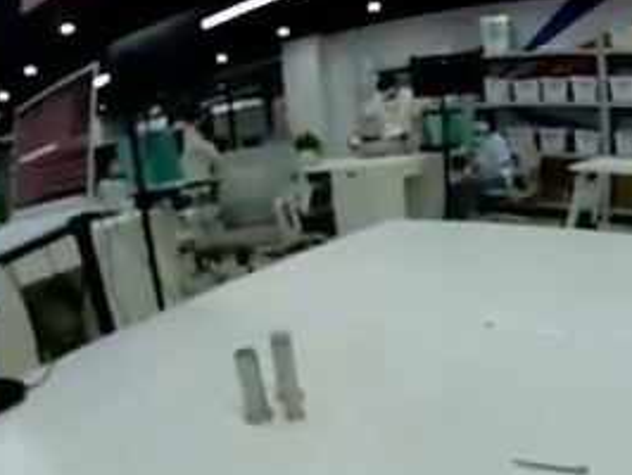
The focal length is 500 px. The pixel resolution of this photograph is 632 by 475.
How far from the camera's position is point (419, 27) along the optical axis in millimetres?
5840

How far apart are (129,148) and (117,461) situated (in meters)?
1.839

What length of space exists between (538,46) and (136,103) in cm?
470.3

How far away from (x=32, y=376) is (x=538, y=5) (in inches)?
235.46

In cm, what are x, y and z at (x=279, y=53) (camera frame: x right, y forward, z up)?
(-54.3, 662.1, 254.6)

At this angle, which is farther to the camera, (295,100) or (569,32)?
(295,100)

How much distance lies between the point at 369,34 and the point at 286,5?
3.755ft

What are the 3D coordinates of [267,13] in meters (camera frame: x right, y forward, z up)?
(-0.681, 6.093, 2.936)

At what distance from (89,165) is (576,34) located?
5.513m

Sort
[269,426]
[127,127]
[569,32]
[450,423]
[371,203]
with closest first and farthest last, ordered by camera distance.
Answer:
[450,423] < [269,426] < [127,127] < [371,203] < [569,32]

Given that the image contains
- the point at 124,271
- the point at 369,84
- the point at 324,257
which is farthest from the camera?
the point at 369,84

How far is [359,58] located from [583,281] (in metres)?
6.238

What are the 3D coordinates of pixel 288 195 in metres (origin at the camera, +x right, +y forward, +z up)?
(-0.165, 3.032, 0.252)

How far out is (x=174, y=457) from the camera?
0.370 metres

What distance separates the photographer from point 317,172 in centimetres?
399.0

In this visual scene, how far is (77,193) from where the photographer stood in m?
0.778

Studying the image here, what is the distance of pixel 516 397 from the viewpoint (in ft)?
1.285

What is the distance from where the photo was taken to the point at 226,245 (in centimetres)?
292.8

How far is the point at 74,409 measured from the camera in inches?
18.49

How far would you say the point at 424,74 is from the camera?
407.1 centimetres

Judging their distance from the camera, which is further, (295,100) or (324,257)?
(295,100)

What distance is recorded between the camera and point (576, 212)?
296.0cm

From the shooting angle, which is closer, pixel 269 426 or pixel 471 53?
pixel 269 426
